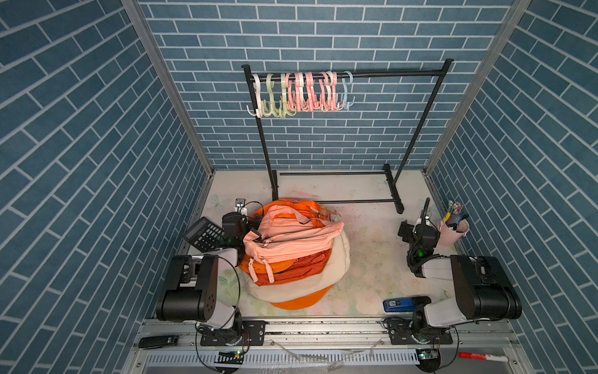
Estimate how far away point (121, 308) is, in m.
0.68
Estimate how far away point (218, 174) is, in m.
1.23
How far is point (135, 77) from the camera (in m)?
0.75
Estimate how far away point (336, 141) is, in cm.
112.3
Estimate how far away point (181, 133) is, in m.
1.01
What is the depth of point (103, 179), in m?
0.63
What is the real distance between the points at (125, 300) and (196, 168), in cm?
62.3
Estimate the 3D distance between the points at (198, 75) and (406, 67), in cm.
79.3
